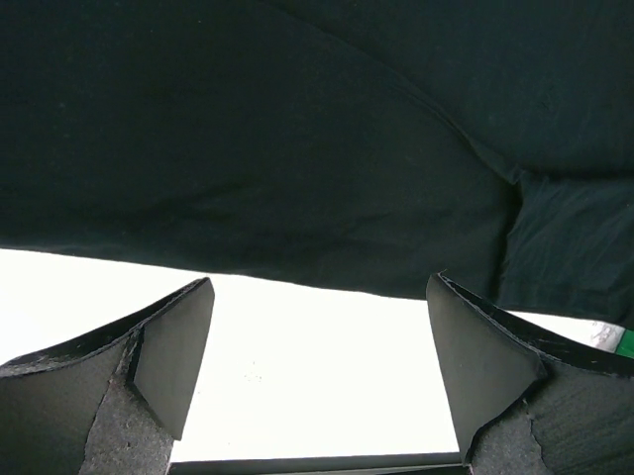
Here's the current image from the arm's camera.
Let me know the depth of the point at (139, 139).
About 0.20 metres

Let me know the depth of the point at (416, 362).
About 0.35 metres

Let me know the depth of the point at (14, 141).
About 0.18 metres

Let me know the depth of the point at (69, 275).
About 0.21 metres

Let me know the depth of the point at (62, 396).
About 0.06 metres

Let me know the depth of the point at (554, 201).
About 0.35 metres

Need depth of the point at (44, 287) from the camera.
About 0.21 metres

